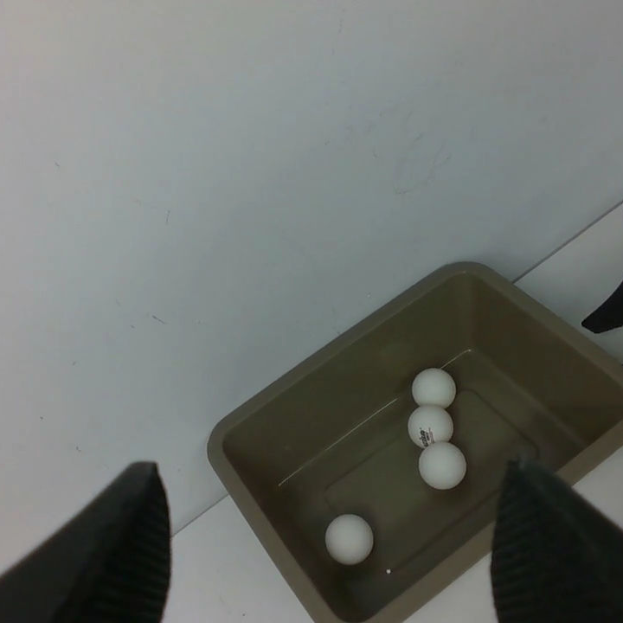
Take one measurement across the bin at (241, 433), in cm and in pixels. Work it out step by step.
Real size: about 30.5 cm
Edges: (268, 551), (576, 330)
Apparent size = sqrt((576 - 268)^2 + (551 - 330)^2) = 379 px
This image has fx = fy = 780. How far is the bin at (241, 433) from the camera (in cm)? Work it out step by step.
Depth = focal length * real size / apparent size = 780 * 30.5 / 379 = 62.8 cm
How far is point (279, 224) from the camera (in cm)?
57.4
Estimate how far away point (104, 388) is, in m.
0.565
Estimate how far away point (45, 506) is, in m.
0.599
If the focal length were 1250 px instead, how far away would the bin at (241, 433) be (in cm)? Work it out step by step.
Depth = focal length * real size / apparent size = 1250 * 30.5 / 379 = 100.6 cm
